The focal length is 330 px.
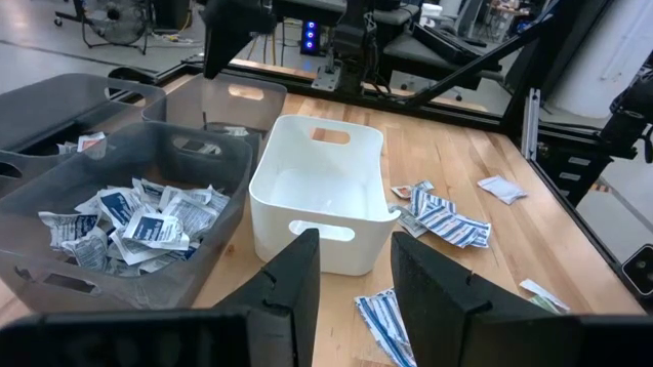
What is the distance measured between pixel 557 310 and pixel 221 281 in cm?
30.3

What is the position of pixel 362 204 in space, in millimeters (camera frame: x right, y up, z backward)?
(42, -24, -385)

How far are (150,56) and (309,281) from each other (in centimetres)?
347.7

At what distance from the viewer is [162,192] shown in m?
0.33

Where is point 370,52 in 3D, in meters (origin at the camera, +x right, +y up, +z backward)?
(0.088, 0.259, -0.660)

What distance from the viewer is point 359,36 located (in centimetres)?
62.3

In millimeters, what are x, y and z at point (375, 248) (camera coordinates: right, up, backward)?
(43, -57, -290)

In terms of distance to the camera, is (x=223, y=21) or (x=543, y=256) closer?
(x=223, y=21)

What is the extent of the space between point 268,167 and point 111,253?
154 mm

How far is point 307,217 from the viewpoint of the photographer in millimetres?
269

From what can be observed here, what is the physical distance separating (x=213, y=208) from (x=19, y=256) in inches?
5.66

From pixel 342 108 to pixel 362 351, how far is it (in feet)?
1.41

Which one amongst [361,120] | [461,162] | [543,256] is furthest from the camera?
[361,120]

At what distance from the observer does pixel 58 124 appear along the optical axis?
1.399ft

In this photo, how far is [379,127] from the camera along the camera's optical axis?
21.41 inches

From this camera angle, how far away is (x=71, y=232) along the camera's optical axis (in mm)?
263

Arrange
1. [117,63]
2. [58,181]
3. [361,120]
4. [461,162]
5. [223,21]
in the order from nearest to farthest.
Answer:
[58,181] < [223,21] < [461,162] < [361,120] < [117,63]

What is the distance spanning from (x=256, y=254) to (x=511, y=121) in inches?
21.62

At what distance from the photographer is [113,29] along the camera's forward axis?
328.1cm

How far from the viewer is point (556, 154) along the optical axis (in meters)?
0.72

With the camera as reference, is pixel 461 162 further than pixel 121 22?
No

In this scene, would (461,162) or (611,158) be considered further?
(611,158)

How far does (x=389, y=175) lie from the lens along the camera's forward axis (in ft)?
1.44
